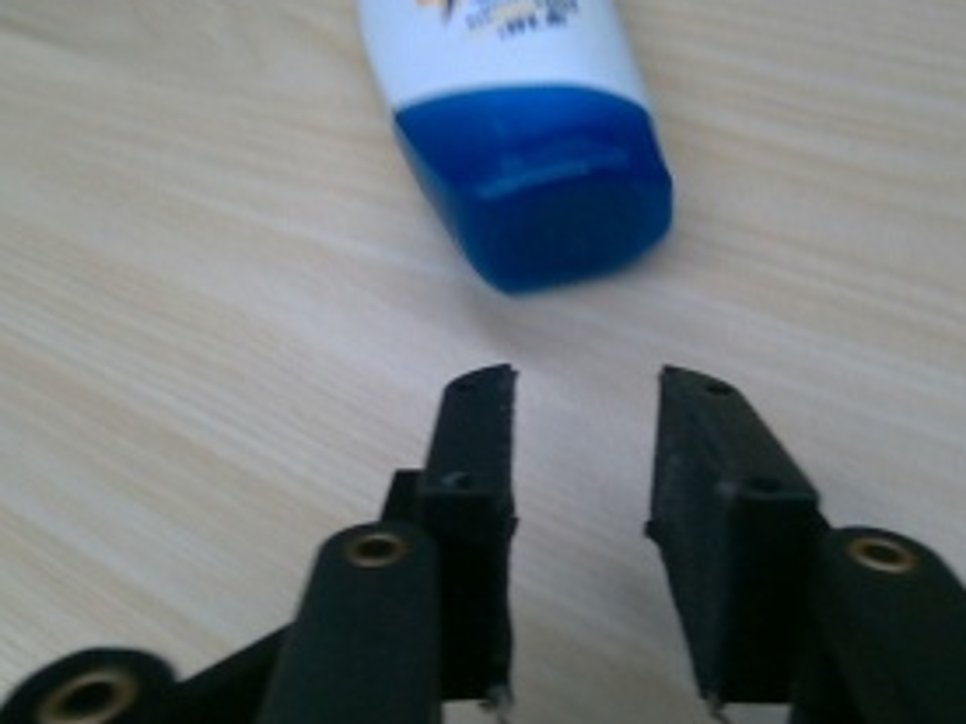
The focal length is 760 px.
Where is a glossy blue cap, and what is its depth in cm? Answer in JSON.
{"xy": [533, 159], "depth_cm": 14.1}
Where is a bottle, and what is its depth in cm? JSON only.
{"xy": [498, 50], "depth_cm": 15.4}
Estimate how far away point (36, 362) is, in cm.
16.8
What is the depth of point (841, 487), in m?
0.14
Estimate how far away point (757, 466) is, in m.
0.07
